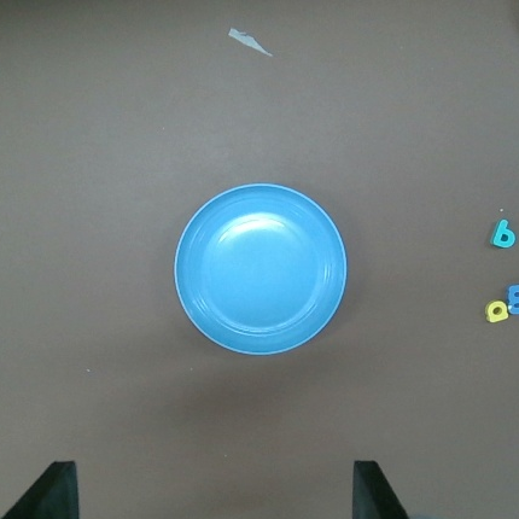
width of the blue plate at (261, 269) in scene (cm): 20
depth reading for the blue plate at (261, 269) (cm): 56
